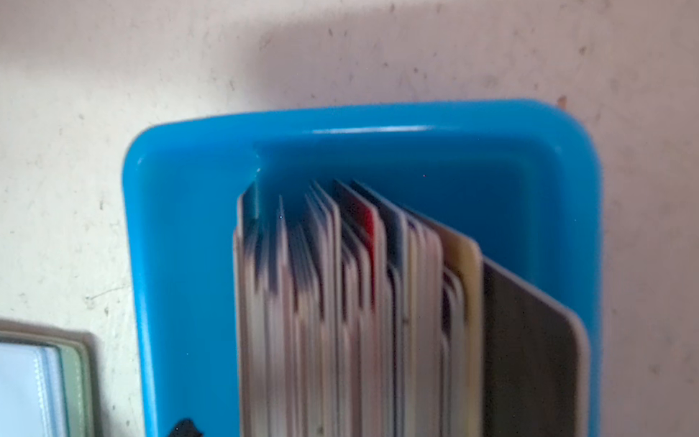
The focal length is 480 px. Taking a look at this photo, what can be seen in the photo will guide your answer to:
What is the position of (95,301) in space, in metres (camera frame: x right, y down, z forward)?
(-0.093, 0.028, 0.173)

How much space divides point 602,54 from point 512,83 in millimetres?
18

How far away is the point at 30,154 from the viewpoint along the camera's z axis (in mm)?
175

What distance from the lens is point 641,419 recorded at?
114 mm

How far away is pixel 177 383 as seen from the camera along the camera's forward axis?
0.379 ft

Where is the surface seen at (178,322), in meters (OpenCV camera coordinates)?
(-0.040, 0.022, 0.113)

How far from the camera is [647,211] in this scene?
0.106 metres

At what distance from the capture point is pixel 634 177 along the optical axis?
0.345 ft

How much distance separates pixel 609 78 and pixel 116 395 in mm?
181

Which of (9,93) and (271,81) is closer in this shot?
(271,81)

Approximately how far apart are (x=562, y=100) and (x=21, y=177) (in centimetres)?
18.8

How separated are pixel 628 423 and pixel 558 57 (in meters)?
0.077

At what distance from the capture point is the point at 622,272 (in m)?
0.110

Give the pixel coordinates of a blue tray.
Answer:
[359, 124]

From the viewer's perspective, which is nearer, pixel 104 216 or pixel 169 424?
pixel 169 424

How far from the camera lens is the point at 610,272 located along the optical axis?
0.362ft

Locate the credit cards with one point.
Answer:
[403,376]

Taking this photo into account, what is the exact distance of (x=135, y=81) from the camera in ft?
0.492

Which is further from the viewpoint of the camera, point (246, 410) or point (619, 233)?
point (619, 233)
